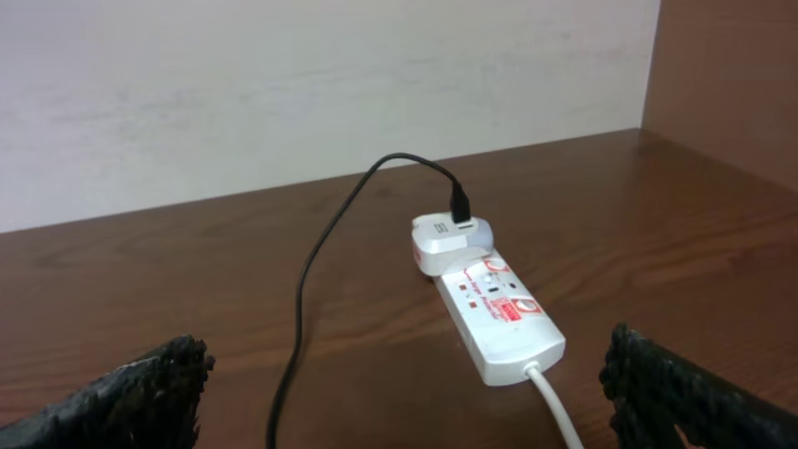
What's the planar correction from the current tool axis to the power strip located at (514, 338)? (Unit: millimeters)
right: 82mm; down: 119mm
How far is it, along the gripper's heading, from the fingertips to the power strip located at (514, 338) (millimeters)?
about 151mm
